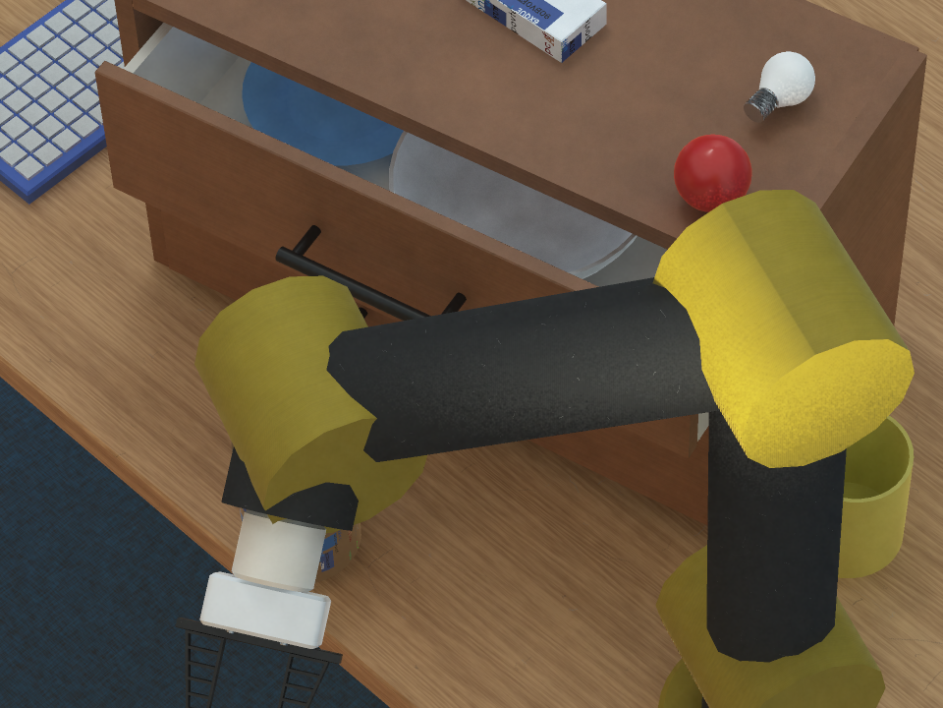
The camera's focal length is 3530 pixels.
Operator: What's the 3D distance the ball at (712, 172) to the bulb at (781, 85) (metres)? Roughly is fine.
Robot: about 0.1 metres
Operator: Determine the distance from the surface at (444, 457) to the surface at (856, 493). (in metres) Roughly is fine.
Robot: about 0.3 metres
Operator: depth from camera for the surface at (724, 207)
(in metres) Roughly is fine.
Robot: about 2.0 metres
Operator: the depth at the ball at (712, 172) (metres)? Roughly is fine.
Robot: about 2.3 metres
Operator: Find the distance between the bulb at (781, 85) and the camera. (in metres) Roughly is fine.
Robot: about 2.3 metres
